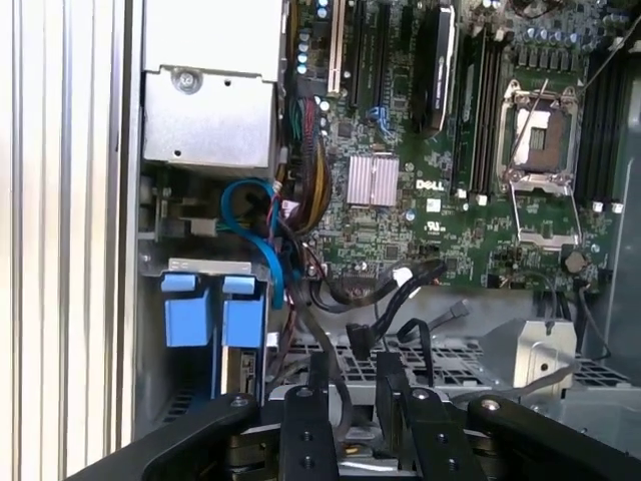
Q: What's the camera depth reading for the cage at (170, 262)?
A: Around 8.3 in.
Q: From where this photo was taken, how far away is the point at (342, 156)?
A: 13.7 in or so.
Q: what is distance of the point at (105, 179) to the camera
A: 13.9 in, roughly.
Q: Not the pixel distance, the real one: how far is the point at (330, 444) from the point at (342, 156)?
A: Roughly 11.3 in in a straight line.
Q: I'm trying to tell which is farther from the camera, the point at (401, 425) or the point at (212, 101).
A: I'd go with the point at (212, 101).
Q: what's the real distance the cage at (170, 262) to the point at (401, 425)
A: About 5.9 in.
